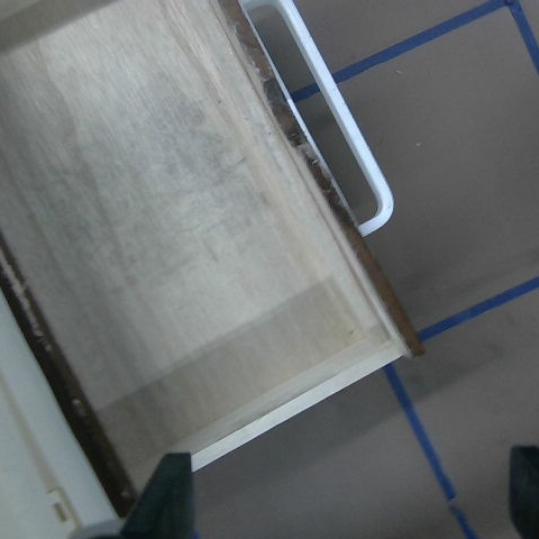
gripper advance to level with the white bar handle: 168 millimetres
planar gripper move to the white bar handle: right: 18 millimetres; up: 114 millimetres
